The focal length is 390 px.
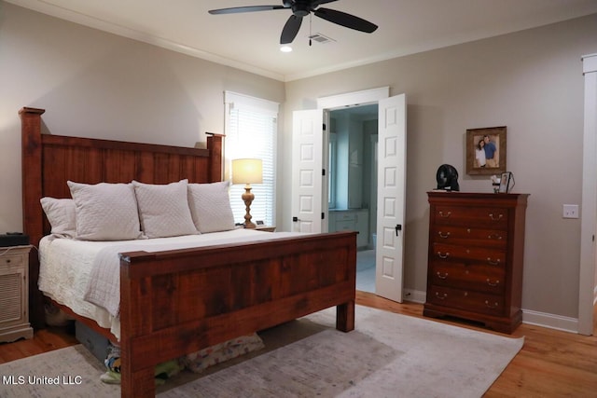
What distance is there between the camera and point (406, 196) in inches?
177

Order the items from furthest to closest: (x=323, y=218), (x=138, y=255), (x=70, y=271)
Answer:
(x=323, y=218), (x=70, y=271), (x=138, y=255)

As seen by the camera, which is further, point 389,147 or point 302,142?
point 302,142

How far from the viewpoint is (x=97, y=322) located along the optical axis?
2404 millimetres

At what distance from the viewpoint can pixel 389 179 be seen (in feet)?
14.7

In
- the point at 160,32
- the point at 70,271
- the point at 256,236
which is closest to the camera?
the point at 70,271

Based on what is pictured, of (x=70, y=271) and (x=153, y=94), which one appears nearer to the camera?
(x=70, y=271)

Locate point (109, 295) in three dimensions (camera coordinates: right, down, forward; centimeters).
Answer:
(-107, 54, 220)

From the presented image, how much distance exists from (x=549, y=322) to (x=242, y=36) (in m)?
4.16

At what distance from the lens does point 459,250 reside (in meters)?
3.70

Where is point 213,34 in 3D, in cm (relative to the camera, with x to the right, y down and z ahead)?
(-91, -175, 415)

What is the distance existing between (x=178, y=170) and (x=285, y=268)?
2.22 meters

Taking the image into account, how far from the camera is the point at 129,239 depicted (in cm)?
322

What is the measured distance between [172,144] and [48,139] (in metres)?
1.27

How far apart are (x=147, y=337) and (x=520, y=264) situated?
329cm

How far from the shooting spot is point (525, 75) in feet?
12.2

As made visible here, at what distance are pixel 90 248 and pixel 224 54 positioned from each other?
3025 millimetres

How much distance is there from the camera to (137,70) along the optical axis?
412 cm

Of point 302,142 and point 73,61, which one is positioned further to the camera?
point 302,142

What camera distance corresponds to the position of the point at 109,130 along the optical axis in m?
3.92

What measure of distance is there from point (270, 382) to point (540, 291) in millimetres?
2757

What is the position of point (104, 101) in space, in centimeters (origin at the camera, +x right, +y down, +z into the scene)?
(-193, -98, 388)

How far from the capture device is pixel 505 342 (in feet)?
10.4
